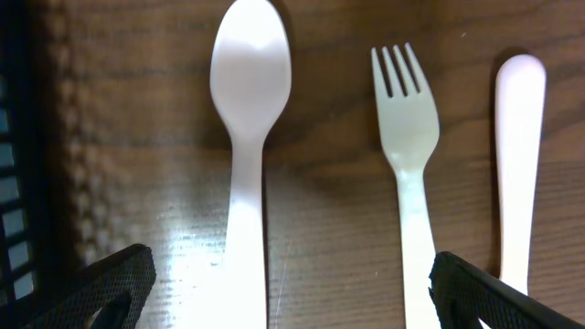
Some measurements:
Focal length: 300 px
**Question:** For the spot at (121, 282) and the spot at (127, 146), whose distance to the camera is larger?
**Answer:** The spot at (127, 146)

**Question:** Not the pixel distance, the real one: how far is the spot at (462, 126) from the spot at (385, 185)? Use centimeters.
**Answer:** 4.6 centimetres

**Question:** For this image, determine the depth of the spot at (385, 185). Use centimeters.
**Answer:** 13.9 centimetres

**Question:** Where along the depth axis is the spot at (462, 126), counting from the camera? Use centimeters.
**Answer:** 13.9 centimetres

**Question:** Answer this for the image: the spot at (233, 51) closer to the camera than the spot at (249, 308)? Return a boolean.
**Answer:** True

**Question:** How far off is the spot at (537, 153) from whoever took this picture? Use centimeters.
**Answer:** 13.4 centimetres

